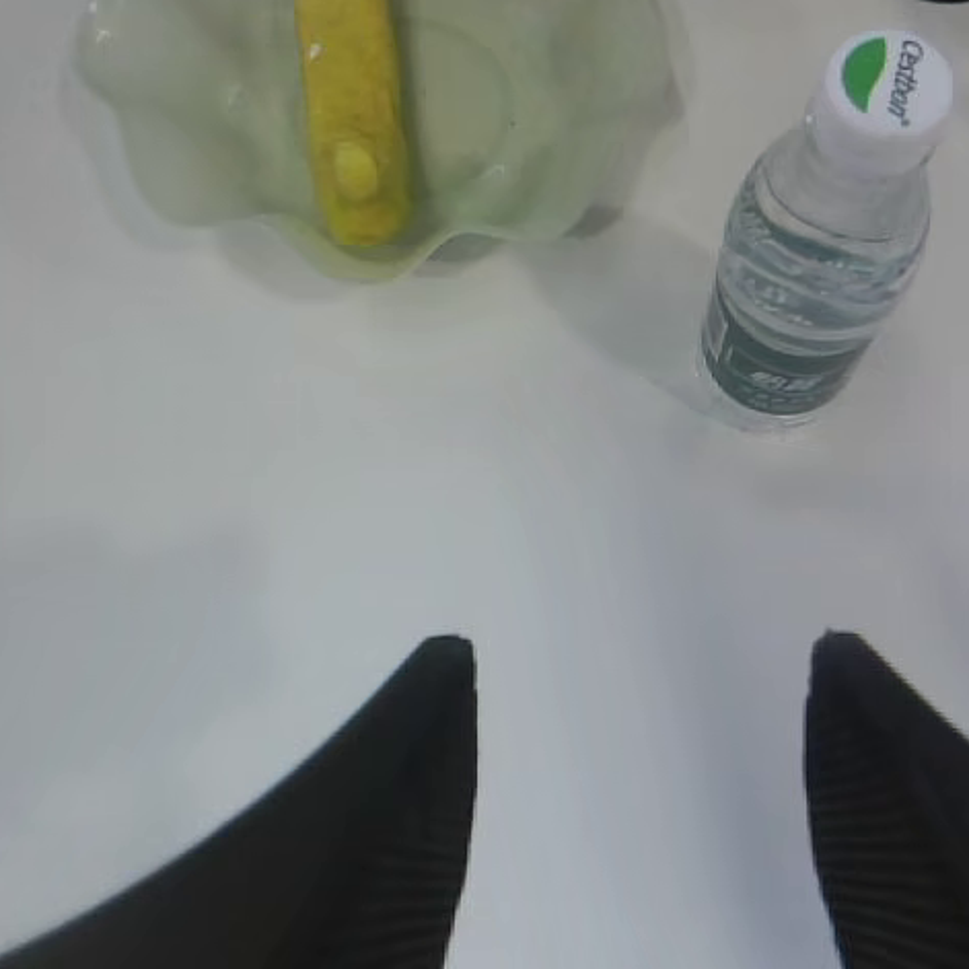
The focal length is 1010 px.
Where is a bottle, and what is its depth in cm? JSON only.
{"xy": [826, 229], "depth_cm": 27.3}
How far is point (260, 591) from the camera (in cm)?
37.1
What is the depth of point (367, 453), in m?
0.390
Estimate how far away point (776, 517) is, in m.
0.387
